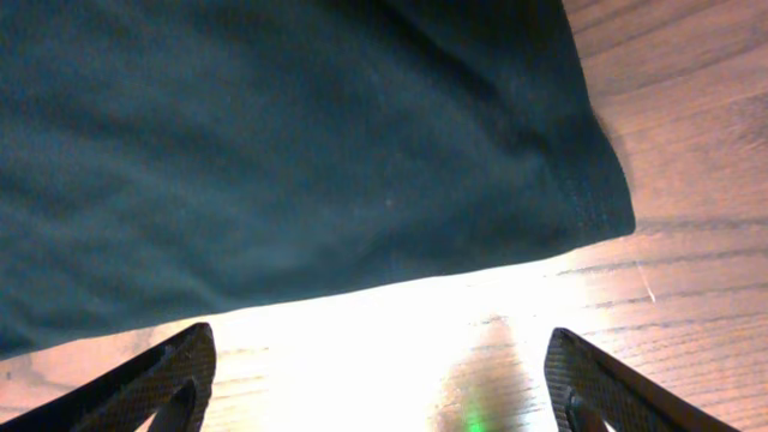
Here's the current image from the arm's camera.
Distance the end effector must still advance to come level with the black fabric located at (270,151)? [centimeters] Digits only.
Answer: 8.5
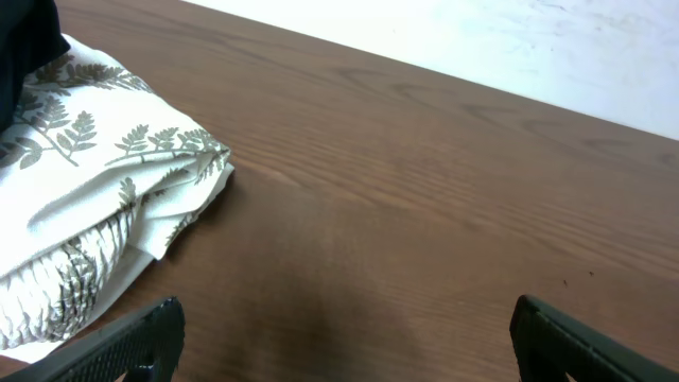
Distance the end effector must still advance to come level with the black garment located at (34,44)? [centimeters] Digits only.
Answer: 10.0
